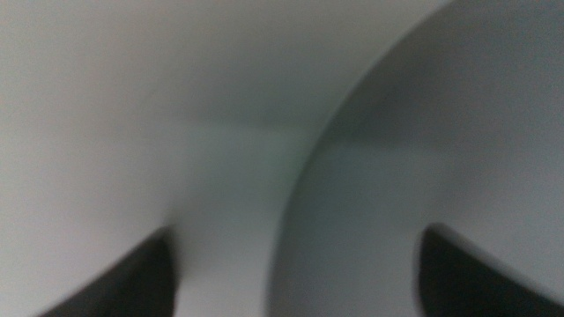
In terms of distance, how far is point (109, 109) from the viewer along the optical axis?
0.384 feet

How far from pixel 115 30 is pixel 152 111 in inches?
0.97

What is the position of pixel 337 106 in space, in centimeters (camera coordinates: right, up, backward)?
(1.8, 1.7, -13.1)

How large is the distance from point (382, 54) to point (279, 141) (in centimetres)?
4.4

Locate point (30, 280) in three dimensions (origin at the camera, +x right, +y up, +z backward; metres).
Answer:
(-0.076, -0.037, -0.120)

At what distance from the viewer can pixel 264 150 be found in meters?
0.129

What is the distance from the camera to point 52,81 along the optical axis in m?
0.112

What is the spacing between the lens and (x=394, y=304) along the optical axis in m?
0.152

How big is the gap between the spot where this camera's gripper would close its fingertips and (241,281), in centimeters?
2.6

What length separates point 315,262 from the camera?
0.458 feet

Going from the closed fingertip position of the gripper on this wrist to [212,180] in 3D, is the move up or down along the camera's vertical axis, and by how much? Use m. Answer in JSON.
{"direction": "up", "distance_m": 0.024}

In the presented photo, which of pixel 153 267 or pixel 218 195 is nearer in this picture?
pixel 153 267

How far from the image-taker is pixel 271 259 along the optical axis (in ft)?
0.444

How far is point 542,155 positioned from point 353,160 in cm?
7.8

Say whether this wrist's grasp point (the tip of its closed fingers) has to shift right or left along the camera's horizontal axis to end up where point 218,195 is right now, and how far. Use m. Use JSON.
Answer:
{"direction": "left", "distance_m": 0.024}

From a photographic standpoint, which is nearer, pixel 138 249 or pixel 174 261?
pixel 138 249

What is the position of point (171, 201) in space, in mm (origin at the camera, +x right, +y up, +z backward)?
(-35, -13, -126)

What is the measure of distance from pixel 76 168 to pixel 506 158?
0.148 meters

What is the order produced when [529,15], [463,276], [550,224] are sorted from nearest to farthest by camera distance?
[463,276] → [529,15] → [550,224]

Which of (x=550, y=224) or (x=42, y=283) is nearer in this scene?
(x=42, y=283)

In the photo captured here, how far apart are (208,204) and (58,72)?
0.188ft

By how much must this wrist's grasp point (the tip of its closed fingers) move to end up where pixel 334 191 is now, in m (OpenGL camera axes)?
(0.014, 0.020, -0.017)

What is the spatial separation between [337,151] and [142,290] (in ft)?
0.237

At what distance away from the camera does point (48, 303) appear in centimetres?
12.3

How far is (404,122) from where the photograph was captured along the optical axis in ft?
0.447

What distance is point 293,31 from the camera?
0.124 metres

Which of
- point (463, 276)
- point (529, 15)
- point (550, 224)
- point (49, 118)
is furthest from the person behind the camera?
point (550, 224)
